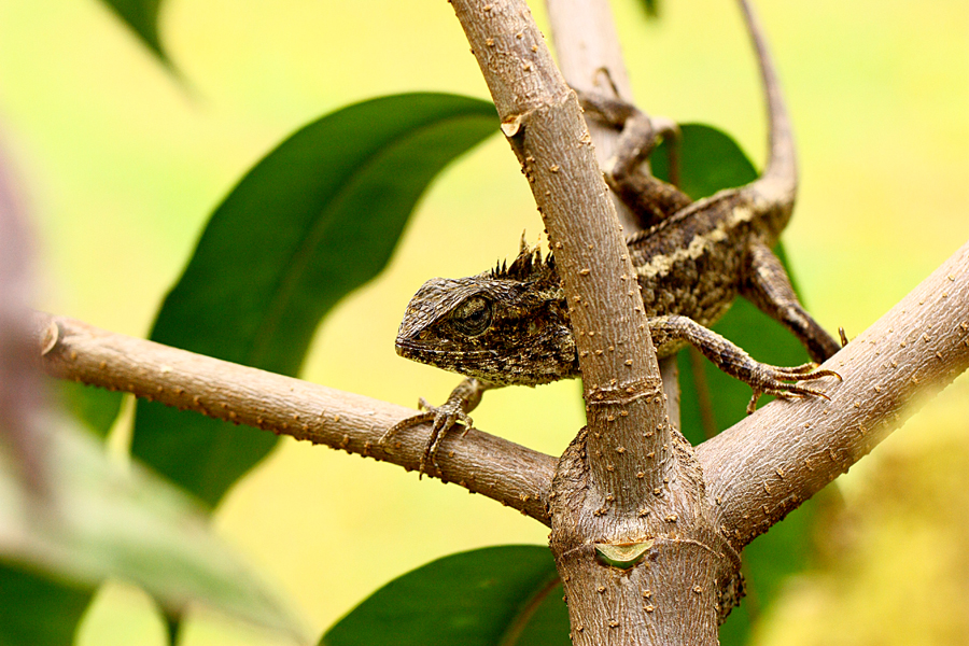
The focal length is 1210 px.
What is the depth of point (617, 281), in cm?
13.1
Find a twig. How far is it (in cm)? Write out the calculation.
Pixel: (289, 409)
Edges: (39, 336), (547, 482)
Span in the image = √((547 - 39)² + (482 - 336)²) = 529 px
Physical span ≈ 6.9 cm
Depth = focal length × physical span / span in the image = 1210 × 6.9 / 529 = 15.8 cm
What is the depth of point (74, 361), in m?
0.17
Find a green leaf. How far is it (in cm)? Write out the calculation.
Pixel: (297, 258)
Edges: (145, 462), (420, 94)
Span in the image = √((420 - 145)² + (462 - 94)²) = 459 px
Physical span ≈ 7.6 cm
Depth = focal length × physical span / span in the image = 1210 × 7.6 / 459 = 20.0 cm
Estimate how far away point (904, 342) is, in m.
0.14
